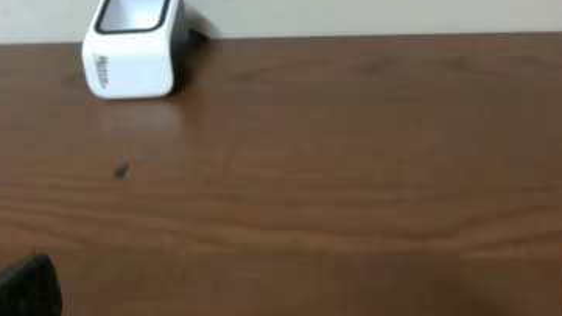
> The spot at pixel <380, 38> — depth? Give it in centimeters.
58.6
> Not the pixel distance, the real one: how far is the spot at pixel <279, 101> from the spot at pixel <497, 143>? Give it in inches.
7.9
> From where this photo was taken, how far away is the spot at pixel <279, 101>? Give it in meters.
0.485
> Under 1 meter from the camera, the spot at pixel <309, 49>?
Yes.
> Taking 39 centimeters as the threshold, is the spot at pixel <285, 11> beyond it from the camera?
Yes.
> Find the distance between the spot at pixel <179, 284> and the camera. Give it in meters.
0.316
